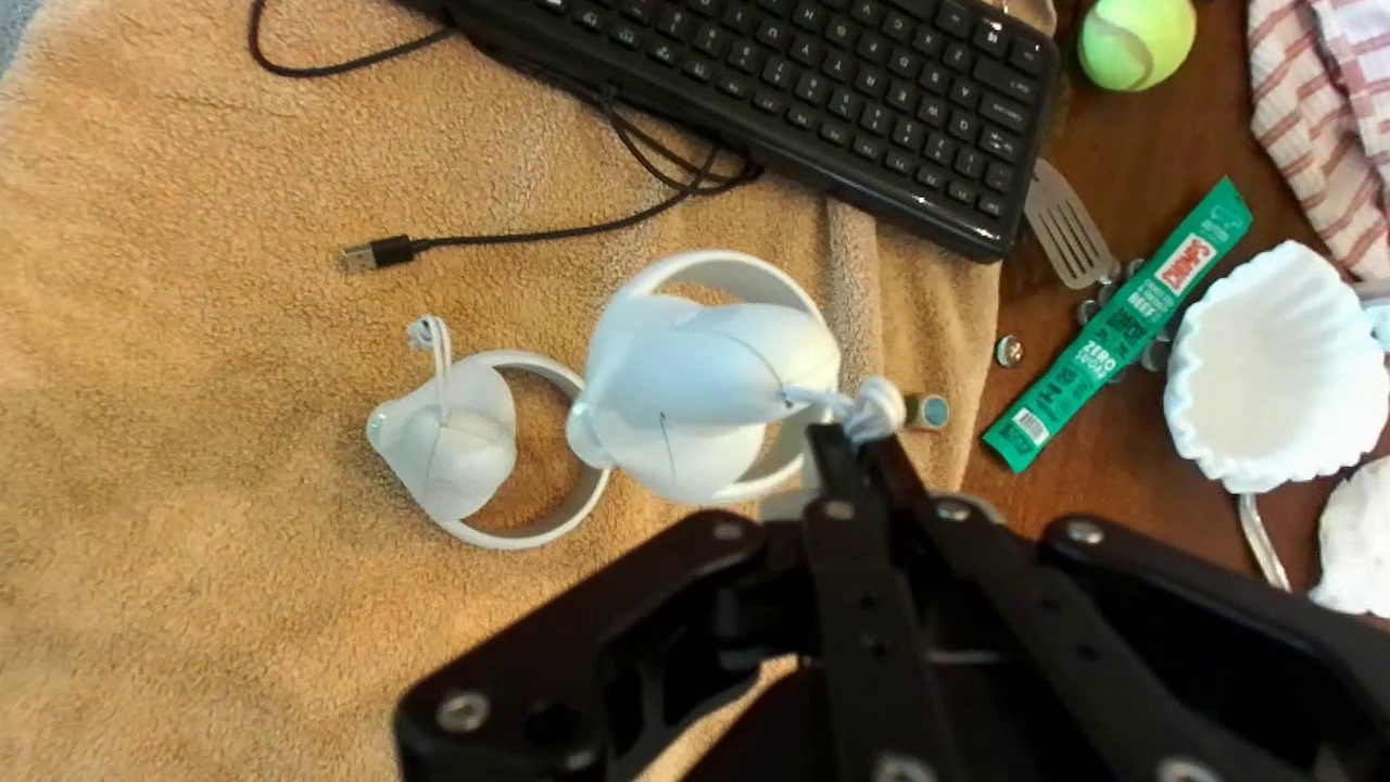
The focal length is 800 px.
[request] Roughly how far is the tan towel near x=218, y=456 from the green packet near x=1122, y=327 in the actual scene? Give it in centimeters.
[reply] around 49.5 cm
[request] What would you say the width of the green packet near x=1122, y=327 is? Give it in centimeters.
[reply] around 3.5 cm
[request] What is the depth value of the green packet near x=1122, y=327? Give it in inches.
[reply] around 19.2 in
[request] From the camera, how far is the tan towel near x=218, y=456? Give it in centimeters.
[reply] around 35.5 cm
